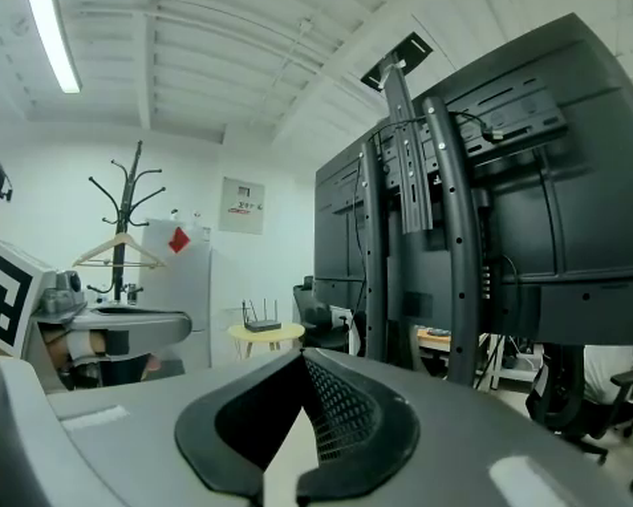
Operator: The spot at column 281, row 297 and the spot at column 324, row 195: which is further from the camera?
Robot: Looks like the spot at column 281, row 297.
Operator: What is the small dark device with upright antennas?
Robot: A wireless router
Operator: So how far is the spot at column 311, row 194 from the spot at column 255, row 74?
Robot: Close to 61 inches.
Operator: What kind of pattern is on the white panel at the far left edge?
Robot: A bold black-and-white square marker
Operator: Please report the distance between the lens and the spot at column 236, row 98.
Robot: Its depth is about 67 inches.
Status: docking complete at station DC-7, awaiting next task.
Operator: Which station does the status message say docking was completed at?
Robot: DC-7
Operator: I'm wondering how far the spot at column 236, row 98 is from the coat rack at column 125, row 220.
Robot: ~71 inches
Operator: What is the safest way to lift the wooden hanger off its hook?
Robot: Grip it near the hook and lift gently
